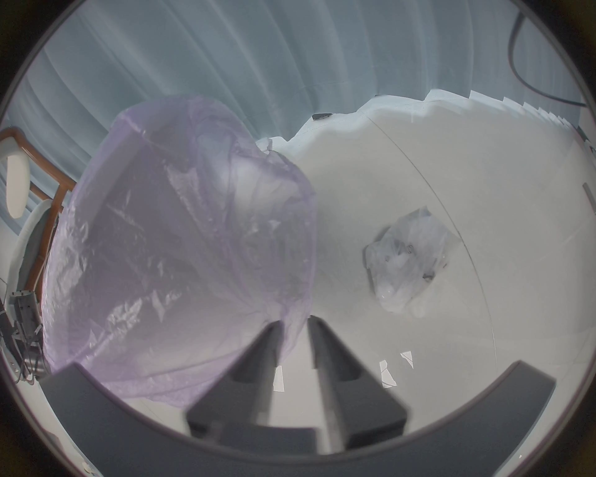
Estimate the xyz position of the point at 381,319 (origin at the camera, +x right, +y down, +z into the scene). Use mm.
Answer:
(105, 100, 173)

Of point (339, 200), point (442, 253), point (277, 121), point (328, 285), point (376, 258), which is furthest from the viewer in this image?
point (277, 121)

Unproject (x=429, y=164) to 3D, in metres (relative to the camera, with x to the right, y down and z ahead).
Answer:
(0.256, -0.146, 0.237)

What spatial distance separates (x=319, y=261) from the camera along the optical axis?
0.243 m

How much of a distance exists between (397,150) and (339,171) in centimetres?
13.9

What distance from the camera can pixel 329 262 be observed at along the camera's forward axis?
0.776ft

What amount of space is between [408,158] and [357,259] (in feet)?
0.792

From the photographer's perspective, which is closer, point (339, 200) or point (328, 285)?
point (328, 285)

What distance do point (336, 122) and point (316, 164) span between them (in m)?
0.199

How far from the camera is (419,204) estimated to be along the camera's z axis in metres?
0.217

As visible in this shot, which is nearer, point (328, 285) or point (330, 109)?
point (328, 285)

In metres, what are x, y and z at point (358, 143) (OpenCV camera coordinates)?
(0.145, -0.224, 0.328)

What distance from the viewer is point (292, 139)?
428mm

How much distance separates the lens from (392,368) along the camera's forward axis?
0.459 feet

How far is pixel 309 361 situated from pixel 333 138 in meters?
0.472

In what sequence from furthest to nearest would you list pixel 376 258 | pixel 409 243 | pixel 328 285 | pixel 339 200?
pixel 339 200
pixel 328 285
pixel 376 258
pixel 409 243

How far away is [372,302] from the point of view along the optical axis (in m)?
0.188

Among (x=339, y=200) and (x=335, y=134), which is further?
(x=335, y=134)

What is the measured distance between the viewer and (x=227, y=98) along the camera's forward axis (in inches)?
12.34

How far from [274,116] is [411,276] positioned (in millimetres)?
413

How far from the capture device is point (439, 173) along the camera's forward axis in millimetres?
221

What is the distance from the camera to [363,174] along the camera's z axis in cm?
28.4

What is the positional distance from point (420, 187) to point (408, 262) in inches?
6.76
